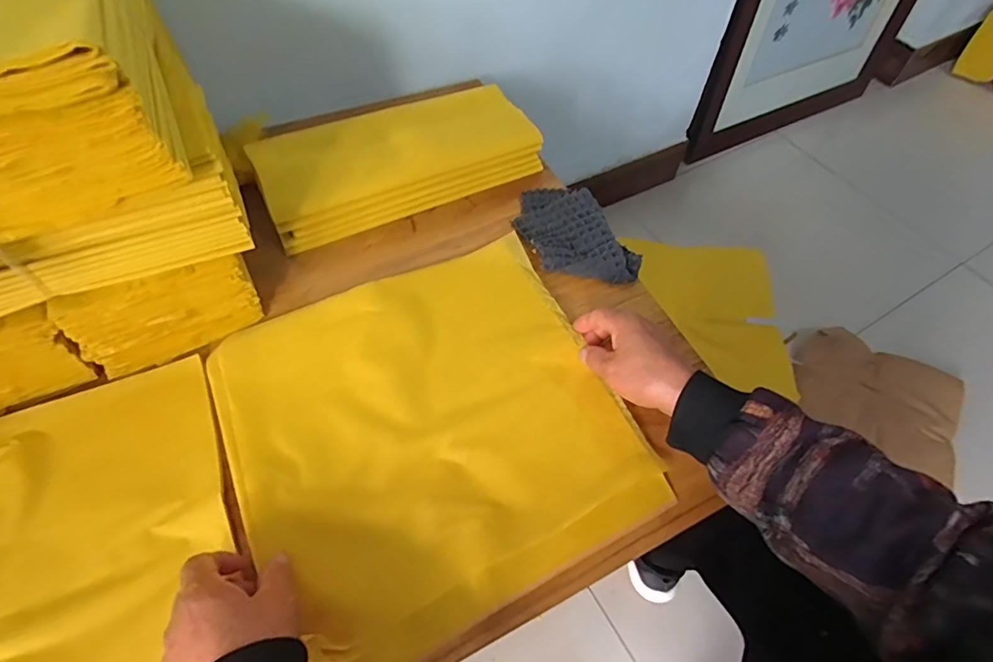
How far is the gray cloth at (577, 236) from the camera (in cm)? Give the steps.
Edges: (539, 188), (614, 284)
Real size ≈ 13.9 cm
Apparent size = √((614 − 539)² + (284 − 188)²) = 122 px
Focal length ≈ 510 px
Depth = focal length × real size / apparent size = 510 × 13.9 / 122 = 58.1 cm
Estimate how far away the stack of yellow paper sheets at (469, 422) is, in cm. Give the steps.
Edges: (249, 544), (580, 342)
Real size ≈ 34.2 cm
Apparent size = √((580 − 249)² + (544 − 342)²) = 388 px
Depth = focal length × real size / apparent size = 510 × 34.2 / 388 = 45.0 cm
